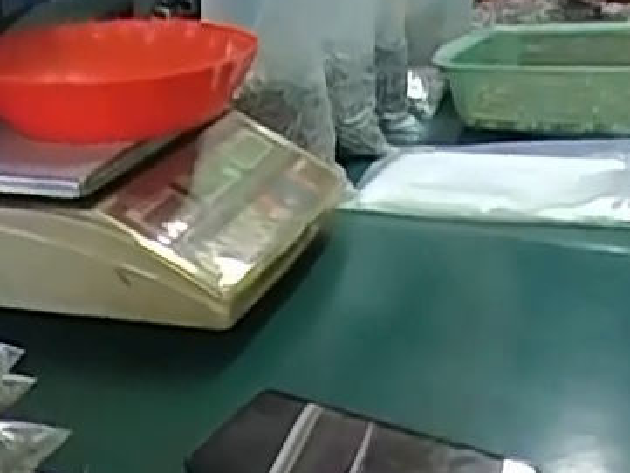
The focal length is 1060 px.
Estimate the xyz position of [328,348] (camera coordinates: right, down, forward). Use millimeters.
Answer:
(9, 74, 697)

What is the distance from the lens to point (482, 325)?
2.343 ft

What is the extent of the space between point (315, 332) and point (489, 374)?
12.8 cm

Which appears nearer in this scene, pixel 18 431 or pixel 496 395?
pixel 18 431

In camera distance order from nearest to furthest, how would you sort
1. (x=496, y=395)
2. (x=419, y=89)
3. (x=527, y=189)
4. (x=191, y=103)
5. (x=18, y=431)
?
(x=18, y=431) → (x=496, y=395) → (x=191, y=103) → (x=527, y=189) → (x=419, y=89)

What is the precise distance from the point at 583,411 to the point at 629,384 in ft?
0.133

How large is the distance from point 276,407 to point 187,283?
0.119 metres

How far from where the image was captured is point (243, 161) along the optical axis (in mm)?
801

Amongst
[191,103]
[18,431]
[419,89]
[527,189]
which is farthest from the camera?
[419,89]

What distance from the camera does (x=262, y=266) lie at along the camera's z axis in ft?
2.316

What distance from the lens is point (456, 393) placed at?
641 millimetres

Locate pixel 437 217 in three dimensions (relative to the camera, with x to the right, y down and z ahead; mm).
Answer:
(101, -16, 876)

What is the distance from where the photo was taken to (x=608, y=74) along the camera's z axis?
3.340 ft

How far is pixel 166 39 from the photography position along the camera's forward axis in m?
0.835

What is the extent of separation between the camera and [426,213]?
880mm

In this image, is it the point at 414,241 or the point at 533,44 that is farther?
the point at 533,44

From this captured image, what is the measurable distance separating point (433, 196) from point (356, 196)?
0.066m

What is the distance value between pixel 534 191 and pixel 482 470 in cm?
42.0

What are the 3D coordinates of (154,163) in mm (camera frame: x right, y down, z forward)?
(-108, -49, 719)

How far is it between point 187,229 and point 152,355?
0.279 ft

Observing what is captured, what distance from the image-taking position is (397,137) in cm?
109.2

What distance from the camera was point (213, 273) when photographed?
0.662m

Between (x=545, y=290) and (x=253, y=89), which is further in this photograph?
(x=253, y=89)
